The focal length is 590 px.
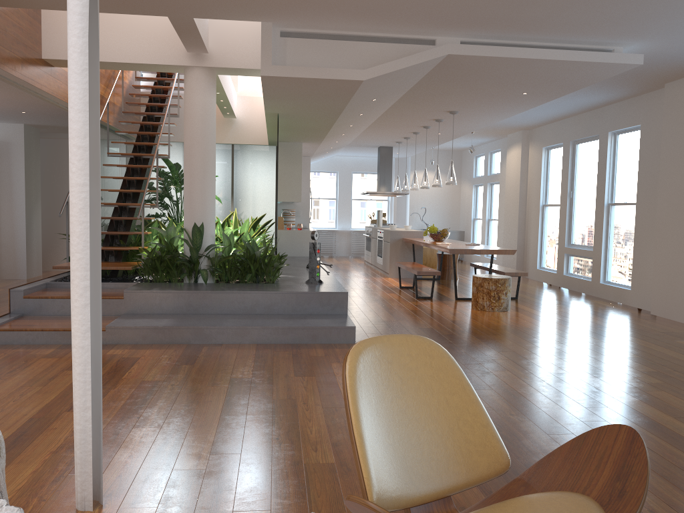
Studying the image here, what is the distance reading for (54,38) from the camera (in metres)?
5.82

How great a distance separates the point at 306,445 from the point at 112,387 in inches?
60.8

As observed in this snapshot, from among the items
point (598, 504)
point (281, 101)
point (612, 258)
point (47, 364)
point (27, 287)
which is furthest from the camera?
point (612, 258)

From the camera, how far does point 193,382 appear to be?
12.8 ft

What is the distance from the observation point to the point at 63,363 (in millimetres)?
4304

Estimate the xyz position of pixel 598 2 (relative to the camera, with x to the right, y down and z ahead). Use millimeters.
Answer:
(1868, -1854, 4320)

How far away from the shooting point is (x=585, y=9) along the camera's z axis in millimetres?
4480

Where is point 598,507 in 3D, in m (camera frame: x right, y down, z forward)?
(0.67, 0.65, 1.54)

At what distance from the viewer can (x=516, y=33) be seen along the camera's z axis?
5.09 m

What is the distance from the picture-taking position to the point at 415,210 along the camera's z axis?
48.4 ft

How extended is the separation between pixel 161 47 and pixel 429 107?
3457 millimetres

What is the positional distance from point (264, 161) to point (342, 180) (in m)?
4.82

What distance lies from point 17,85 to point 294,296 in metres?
3.37

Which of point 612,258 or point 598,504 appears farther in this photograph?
point 612,258

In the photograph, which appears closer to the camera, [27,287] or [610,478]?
[610,478]

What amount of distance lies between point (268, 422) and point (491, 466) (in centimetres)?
162

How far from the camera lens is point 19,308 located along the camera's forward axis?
5392 millimetres

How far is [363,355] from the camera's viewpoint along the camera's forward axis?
185 cm

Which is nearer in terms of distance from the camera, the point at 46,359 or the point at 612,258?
the point at 46,359

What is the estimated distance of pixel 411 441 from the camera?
1.81m

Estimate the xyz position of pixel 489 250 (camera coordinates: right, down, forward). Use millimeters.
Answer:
(1880, -72, 7526)

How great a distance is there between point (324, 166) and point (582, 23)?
10449 mm

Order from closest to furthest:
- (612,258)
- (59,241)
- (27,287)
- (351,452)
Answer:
(351,452) < (27,287) < (612,258) < (59,241)
